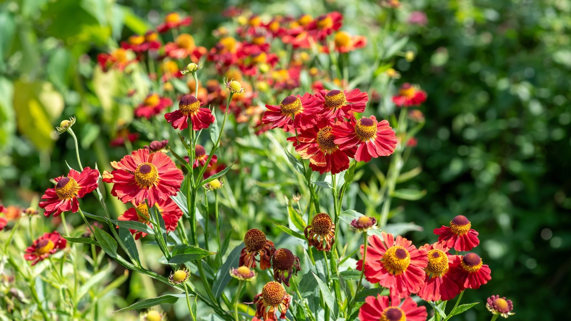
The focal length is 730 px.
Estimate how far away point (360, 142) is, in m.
0.496
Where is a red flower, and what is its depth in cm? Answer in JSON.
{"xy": [144, 177], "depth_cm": 48.0}
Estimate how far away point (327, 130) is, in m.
0.501
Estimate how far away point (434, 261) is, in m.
0.480
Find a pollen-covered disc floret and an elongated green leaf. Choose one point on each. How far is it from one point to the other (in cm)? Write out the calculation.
Pollen-covered disc floret: pixel (272, 301), depth ≈ 46.6 cm
Elongated green leaf: pixel (154, 301), depth ≈ 49.4 cm
Offset across the image ≈ 8.0 cm
Depth offset = 49.4 − 46.6 = 2.8 cm
Straight-line distance = √(offset across the image² + depth offset²) = √(8.0² + 2.8²) = 8.5 cm
